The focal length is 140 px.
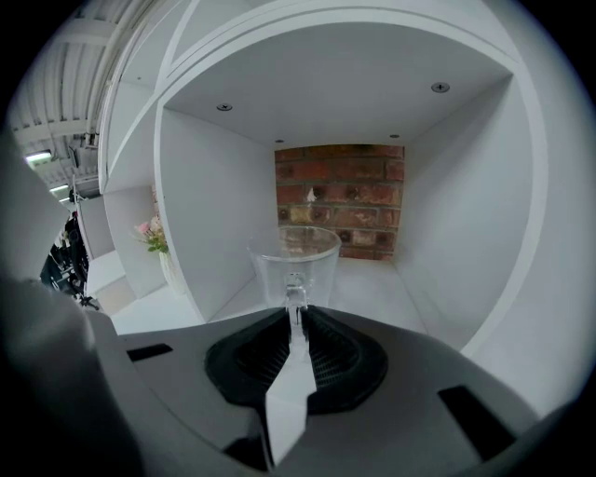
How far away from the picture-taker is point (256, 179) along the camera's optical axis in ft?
0.721

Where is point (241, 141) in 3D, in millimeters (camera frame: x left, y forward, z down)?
(84, 171, -139)

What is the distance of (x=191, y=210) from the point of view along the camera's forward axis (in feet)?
0.387

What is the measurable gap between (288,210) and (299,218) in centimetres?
4.0

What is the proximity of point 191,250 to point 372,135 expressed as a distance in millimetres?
284

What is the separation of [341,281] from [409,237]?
0.444ft

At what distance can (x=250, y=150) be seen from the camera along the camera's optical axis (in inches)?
7.67

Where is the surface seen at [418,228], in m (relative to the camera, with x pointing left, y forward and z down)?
(-0.171, 0.168, -0.013)

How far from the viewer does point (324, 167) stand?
0.325m

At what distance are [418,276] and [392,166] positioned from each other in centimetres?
25.7

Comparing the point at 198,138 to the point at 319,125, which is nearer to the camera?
the point at 198,138

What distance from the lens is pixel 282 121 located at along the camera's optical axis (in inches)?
5.67

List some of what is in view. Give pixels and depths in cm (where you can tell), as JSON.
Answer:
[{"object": "white shelf", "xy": [390, 288], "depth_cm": 19.4}, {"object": "clear glass cup", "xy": [292, 259]}, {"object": "brick wall", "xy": [340, 200], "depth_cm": 34.2}]

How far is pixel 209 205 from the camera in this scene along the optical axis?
0.139 m

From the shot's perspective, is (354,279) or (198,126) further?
(354,279)

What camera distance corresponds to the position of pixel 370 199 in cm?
31.9

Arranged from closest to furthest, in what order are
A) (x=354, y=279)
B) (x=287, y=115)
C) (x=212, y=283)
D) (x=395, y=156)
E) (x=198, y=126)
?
(x=198, y=126) → (x=287, y=115) → (x=212, y=283) → (x=354, y=279) → (x=395, y=156)

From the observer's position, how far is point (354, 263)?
277 mm
